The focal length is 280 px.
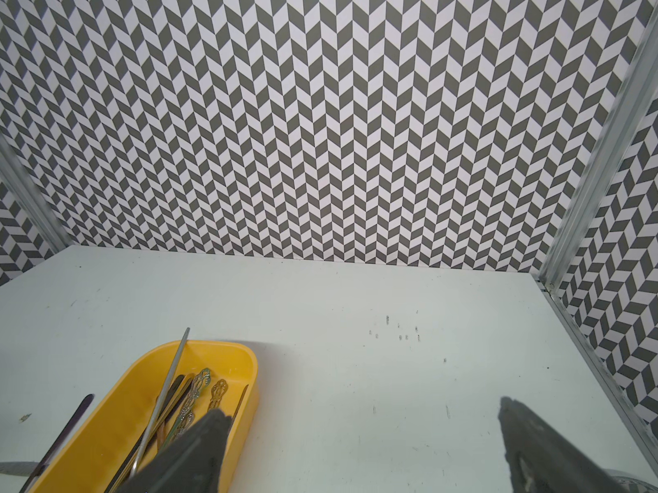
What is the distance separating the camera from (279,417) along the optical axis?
1.175 ft

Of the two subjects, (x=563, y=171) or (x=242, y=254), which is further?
(x=242, y=254)

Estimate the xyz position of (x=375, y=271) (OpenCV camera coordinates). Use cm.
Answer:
(10.8, 5.4, 61.4)

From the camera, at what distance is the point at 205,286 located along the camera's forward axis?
57.9cm

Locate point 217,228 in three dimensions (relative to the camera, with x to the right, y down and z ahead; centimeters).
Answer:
(-25.5, -3.7, 65.8)

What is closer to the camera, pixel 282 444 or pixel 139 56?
pixel 282 444

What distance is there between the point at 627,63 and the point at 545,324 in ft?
1.305

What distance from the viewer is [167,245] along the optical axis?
2.309 feet

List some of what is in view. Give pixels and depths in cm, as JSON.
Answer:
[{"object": "yellow storage box", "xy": [247, 362], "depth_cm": 37.8}]

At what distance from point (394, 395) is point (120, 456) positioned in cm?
34.5

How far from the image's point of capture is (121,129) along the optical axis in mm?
576

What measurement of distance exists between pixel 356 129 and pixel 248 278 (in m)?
0.355

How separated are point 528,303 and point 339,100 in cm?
50.5

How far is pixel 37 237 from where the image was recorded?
0.699 meters

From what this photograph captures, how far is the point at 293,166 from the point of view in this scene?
56.0cm

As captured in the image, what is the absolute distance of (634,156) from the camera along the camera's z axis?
406 millimetres

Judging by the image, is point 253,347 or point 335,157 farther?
point 335,157

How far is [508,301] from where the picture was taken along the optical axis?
0.527 m
